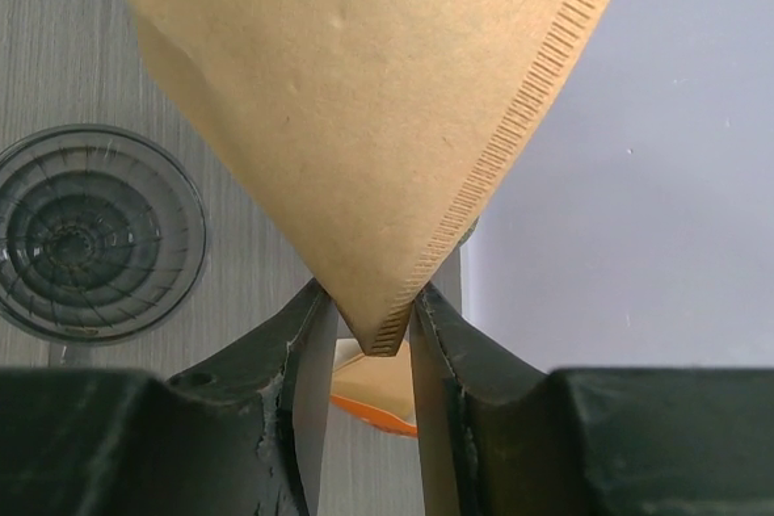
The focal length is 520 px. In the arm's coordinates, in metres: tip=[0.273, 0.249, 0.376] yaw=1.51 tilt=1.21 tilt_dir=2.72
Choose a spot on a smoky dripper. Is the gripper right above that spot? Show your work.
Smoky dripper: at (84, 252)
Where the gripper would land: (165, 301)
Gap right in the image ~ -0.027 m
Gap up in the image ~ 0.028 m
Image right, in the arm's axes = (cos(yaw), sin(yaw)) = (cos(1.51), sin(1.51)) = (0.061, 0.998)
Image up, in the arm's axes = (-sin(yaw), cos(yaw)) = (-0.998, 0.061)
Move = gap right * image right + gap up * image up = -0.027 * (0.061, 0.998) + 0.028 * (-0.998, 0.061) = (-0.030, -0.025) m
New position = tip + move = (0.273, 0.249) + (-0.030, -0.025) = (0.243, 0.224) m
Length of the move = sqrt((-0.030)**2 + (-0.025)**2) = 0.039 m
Lined up (within 0.02 m)? 0.039 >= 0.02, so no
